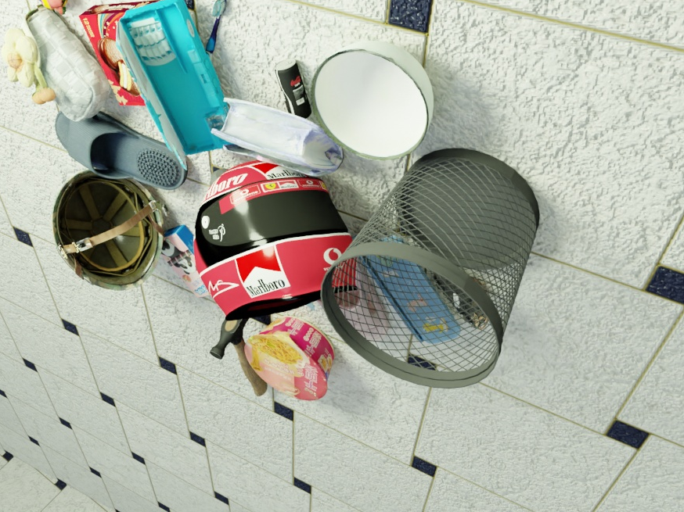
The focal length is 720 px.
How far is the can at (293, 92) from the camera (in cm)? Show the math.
Endpoints: (286, 60), (304, 117)
Real size ≈ 8.2 cm
Size in pixels = √((304 - 286)² + (117 - 60)²) = 60 px
Distance = focal length × real size / size in pixels = 720 × 8.2 / 60 = 98.4 cm
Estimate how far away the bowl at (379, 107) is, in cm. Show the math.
Endpoints: (311, 99), (434, 99)
Real size ≈ 15.0 cm
Size in pixels = 434 - 311 = 123 px
Distance = focal length × real size / size in pixels = 720 × 15.0 / 123 = 87.8 cm
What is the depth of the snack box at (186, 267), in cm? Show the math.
Endpoints: (180, 224), (200, 297)
Real size ≈ 14.6 cm
Size in pixels = √((200 - 180)² + (297 - 224)²) = 76 px
Distance = focal length × real size / size in pixels = 720 × 14.6 / 76 = 138.3 cm
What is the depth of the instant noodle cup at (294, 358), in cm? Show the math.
Endpoints: (245, 357), (334, 357)
Real size ≈ 17.0 cm
Size in pixels = 334 - 245 = 89 px
Distance = focal length × real size / size in pixels = 720 × 17.0 / 89 = 137.5 cm
